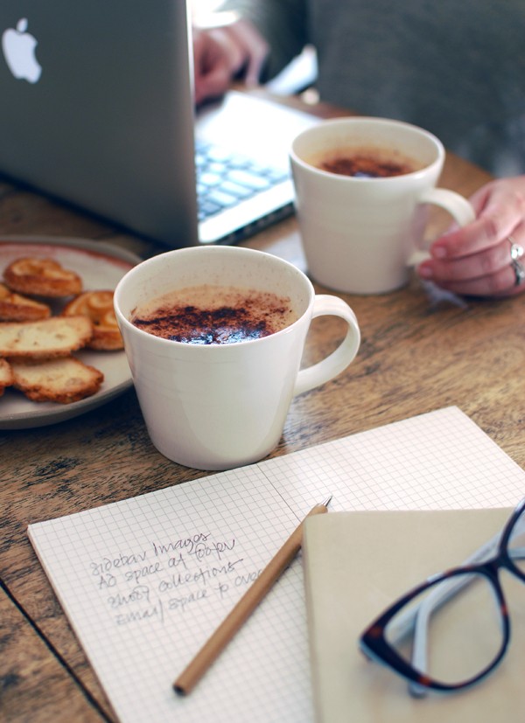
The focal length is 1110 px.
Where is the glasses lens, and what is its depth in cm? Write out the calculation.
Position in the image: (450, 629)
Edges: (403, 658), (496, 599)
Apparent size = √((496 - 403)² + (658 - 599)²) = 110 px
Actual size ≈ 4.4 cm
Distance = focal length × actual size / apparent size = 1110 × 4.4 / 110 = 44.4 cm
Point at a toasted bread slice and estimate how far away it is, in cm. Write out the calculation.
Position in the image: (56, 379)
Edges: (13, 376), (101, 382)
Apparent size = √((101 - 13)² + (382 - 376)²) = 88 px
Actual size ≈ 4.5 cm
Distance = focal length × actual size / apparent size = 1110 × 4.5 / 88 = 56.8 cm
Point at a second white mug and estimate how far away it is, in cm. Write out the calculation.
Position in the image: (364, 205)
Edges: (353, 293), (380, 118)
Apparent size = √((380 - 353)² + (293 - 118)²) = 177 px
Actual size ≈ 10.6 cm
Distance = focal length × actual size / apparent size = 1110 × 10.6 / 177 = 66.5 cm
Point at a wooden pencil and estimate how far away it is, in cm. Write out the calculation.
Position in the image: (243, 608)
Edges: (178, 693), (331, 496)
Apparent size = √((331 - 178)² + (693 - 496)²) = 249 px
Actual size ≈ 10.3 cm
Distance = focal length × actual size / apparent size = 1110 × 10.3 / 249 = 45.9 cm
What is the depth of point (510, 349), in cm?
64.2
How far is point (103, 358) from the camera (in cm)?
60.2
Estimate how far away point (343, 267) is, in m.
0.678
